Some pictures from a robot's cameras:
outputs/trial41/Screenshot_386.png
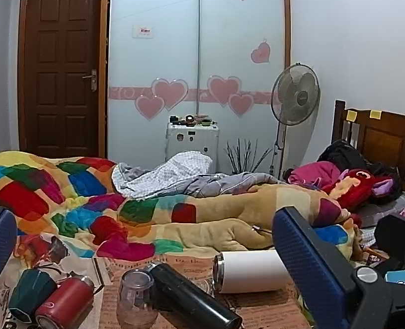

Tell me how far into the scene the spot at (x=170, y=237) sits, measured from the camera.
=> 92.3 cm
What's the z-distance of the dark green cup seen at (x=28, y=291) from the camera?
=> 42.7 cm
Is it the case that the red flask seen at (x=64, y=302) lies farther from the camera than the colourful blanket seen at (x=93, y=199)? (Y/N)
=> N
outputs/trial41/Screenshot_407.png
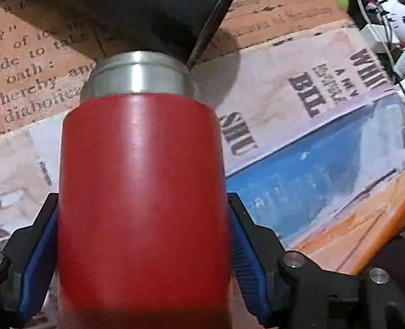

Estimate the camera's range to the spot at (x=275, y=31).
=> 19.0 cm
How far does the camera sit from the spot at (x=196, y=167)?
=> 9.3 cm
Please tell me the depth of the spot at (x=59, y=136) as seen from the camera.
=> 13.6 cm
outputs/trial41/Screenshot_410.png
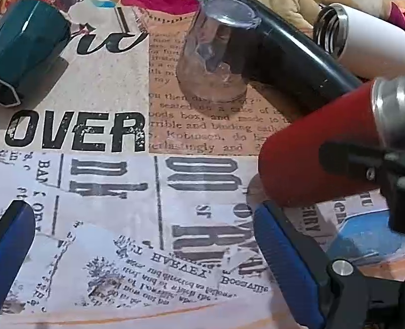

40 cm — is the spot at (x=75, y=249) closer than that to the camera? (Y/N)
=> Y
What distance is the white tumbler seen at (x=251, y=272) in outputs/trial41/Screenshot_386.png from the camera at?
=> 54.3 cm
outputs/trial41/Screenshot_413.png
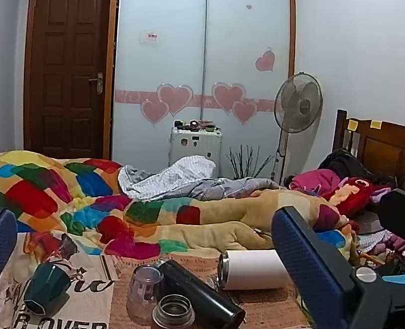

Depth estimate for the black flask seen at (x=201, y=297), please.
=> 50.6 cm
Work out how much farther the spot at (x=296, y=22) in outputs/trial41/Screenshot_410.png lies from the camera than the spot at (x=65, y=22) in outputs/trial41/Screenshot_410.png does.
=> 36.3 cm
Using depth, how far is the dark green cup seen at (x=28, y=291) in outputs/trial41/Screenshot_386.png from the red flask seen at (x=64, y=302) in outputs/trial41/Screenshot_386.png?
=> 6.4 cm
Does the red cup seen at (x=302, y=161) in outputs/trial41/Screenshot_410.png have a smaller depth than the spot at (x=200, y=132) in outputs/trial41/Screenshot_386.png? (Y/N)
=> Y
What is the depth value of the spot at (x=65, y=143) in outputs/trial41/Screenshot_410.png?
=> 23.0 cm
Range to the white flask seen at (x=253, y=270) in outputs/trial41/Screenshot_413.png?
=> 57.9 cm
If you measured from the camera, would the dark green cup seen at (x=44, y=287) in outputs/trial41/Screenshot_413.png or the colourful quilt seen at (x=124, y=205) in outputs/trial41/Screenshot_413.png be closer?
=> The dark green cup
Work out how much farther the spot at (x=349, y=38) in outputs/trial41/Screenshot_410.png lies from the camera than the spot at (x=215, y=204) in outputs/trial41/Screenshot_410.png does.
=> 7.2 cm
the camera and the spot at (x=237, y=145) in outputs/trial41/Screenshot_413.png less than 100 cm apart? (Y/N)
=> N
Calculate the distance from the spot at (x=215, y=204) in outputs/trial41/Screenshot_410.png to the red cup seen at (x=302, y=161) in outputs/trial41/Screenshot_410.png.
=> 7.8 cm
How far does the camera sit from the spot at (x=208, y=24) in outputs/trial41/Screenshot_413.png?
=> 228.3 cm
